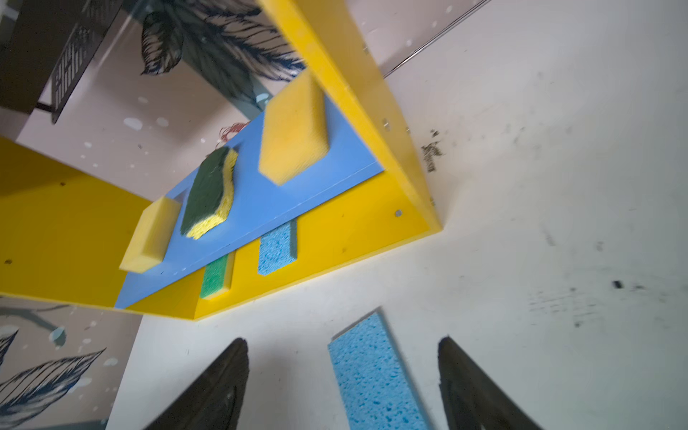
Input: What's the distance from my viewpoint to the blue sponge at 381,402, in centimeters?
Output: 23.7
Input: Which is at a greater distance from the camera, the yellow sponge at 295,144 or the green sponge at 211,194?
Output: green sponge
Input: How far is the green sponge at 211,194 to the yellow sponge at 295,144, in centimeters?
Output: 13.7
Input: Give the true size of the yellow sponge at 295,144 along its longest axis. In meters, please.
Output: 0.119
